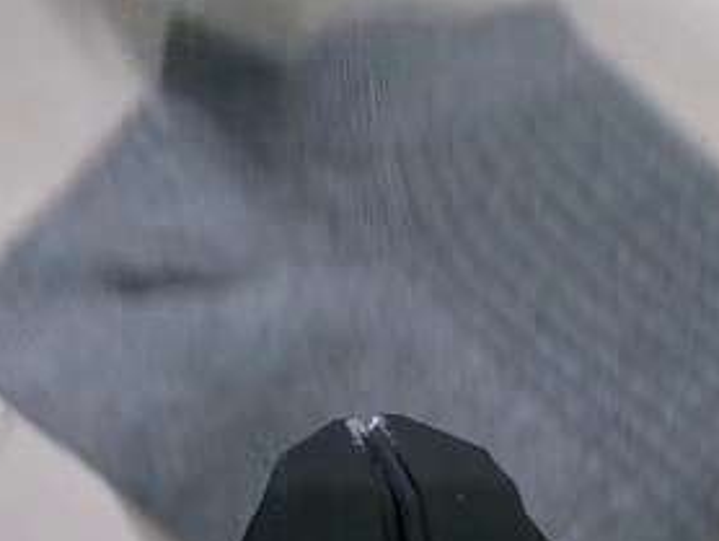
<question>Which object, the point at (619,337) or the point at (272,107), has more distance to the camera?</question>
<answer>the point at (272,107)</answer>
<question>Say which is nearer to the lens: the point at (508,50) or the ribbed weave near (497,288).</question>
<answer>the ribbed weave near (497,288)</answer>
<question>Between the ribbed weave near (497,288) and the point at (689,371), what's the distance (cm)? A rough figure will do.</question>
<answer>about 3 cm</answer>
